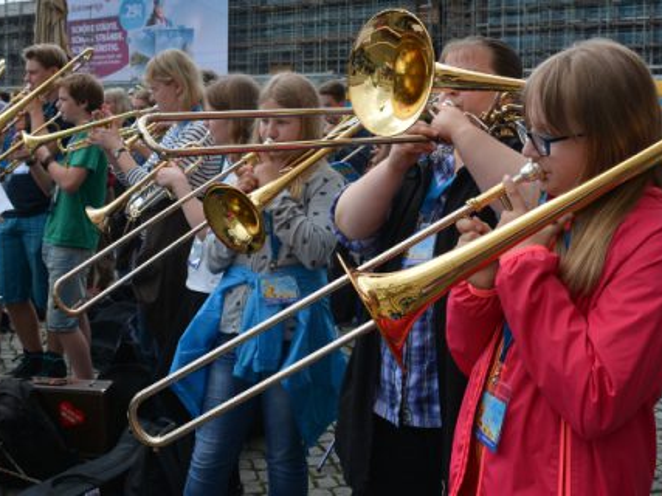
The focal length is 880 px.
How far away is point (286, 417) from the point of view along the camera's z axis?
2.86 metres

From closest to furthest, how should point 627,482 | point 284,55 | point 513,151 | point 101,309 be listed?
point 627,482
point 513,151
point 101,309
point 284,55

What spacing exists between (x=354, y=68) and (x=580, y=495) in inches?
49.4

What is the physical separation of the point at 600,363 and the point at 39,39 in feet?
25.1

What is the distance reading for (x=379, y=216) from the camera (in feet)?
7.81

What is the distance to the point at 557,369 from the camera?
1552 mm

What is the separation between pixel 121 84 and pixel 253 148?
1566 inches

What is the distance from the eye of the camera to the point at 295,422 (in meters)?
2.87

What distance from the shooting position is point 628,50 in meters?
1.70

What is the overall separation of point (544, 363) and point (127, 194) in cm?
287

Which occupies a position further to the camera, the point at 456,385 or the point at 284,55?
the point at 284,55

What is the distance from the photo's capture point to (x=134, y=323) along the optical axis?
5.26 metres

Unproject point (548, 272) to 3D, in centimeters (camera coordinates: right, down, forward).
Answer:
(39, 4, 160)

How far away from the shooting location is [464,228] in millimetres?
1766

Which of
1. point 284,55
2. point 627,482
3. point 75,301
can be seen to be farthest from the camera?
point 284,55

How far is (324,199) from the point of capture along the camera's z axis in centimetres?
293

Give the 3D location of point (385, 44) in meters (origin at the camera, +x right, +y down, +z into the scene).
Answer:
(0.14, -0.53, 2.29)

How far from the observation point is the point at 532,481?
1.65 metres

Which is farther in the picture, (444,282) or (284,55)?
(284,55)

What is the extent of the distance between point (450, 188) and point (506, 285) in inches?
29.7

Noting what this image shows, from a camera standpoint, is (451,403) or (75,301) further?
(75,301)

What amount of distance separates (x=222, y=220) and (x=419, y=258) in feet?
2.59

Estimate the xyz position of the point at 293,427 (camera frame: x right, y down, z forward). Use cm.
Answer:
(-12, 59, 287)
